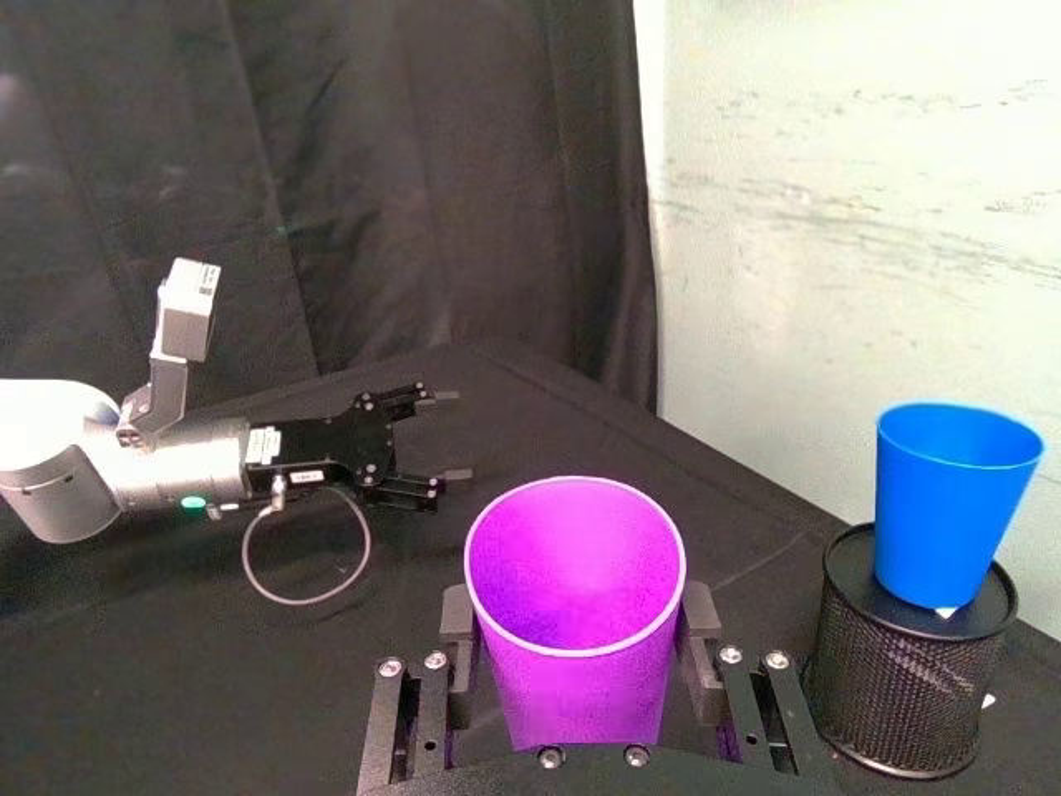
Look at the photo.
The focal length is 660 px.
### depth from camera for the purple cup @ (576, 621)
about 7.1 inches

### depth from camera for the blue cup @ (950, 501)
about 10.6 inches

### So how long's the blue cup @ (950, 501)?
about 3.8 inches

